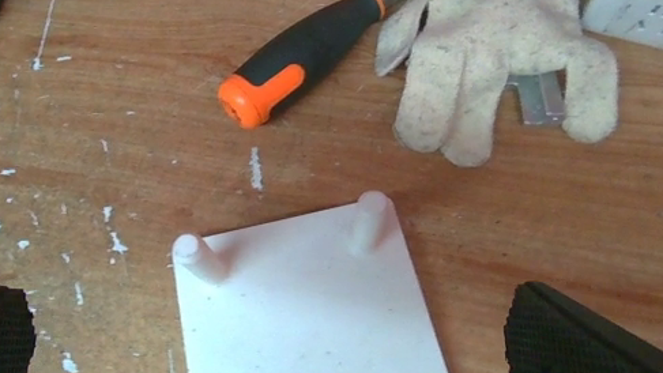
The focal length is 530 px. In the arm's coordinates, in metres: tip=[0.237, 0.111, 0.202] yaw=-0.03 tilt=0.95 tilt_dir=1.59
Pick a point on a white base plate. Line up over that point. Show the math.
White base plate: at (315, 357)
Where the gripper would land: (300, 364)
Gap right in the image ~ 0.007 m
Gap up in the image ~ 0.003 m
Image right, in the arm's axes = (cos(yaw), sin(yaw)) = (cos(-0.03), sin(-0.03)) = (1.000, -0.030)
Image up, in the arm's axes = (-sin(yaw), cos(yaw)) = (0.030, 1.000)
Move = gap right * image right + gap up * image up = 0.007 * (1.000, -0.030) + 0.003 * (0.030, 1.000) = (0.007, 0.003) m
New position = tip + move = (0.237, 0.111) + (0.007, 0.003) = (0.244, 0.114) m
Distance to move = sqrt(0.007**2 + 0.003**2) = 0.008 m
Lined up to begin with (within 0.02 m)? 0.008 < 0.02, so yes
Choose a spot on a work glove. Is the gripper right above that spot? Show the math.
Work glove: at (493, 14)
Where the gripper would land: (300, 364)
Gap right in the image ~ 0.111 m
Gap up in the image ~ 0.172 m
Image right, in the arm's axes = (cos(yaw), sin(yaw)) = (cos(-0.03), sin(-0.03)) = (1.000, -0.030)
Image up, in the arm's axes = (-sin(yaw), cos(yaw)) = (0.030, 1.000)
Move = gap right * image right + gap up * image up = 0.111 * (1.000, -0.030) + 0.172 * (0.030, 1.000) = (0.116, 0.169) m
New position = tip + move = (0.237, 0.111) + (0.116, 0.169) = (0.353, 0.280) m
Distance to move = sqrt(0.116**2 + 0.169**2) = 0.205 m
Lined up (within 0.02 m)? 0.205 >= 0.02, so no
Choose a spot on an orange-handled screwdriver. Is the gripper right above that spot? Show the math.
Orange-handled screwdriver: at (290, 64)
Where the gripper would land: (300, 364)
Gap right in the image ~ -0.002 m
Gap up in the image ~ 0.154 m
Image right, in the arm's axes = (cos(yaw), sin(yaw)) = (cos(-0.03), sin(-0.03)) = (1.000, -0.030)
Image up, in the arm's axes = (-sin(yaw), cos(yaw)) = (0.030, 1.000)
Move = gap right * image right + gap up * image up = -0.002 * (1.000, -0.030) + 0.154 * (0.030, 1.000) = (0.003, 0.154) m
New position = tip + move = (0.237, 0.111) + (0.003, 0.154) = (0.240, 0.265) m
Distance to move = sqrt(0.003**2 + 0.154**2) = 0.154 m
Lined up (within 0.02 m)? 0.154 >= 0.02, so no
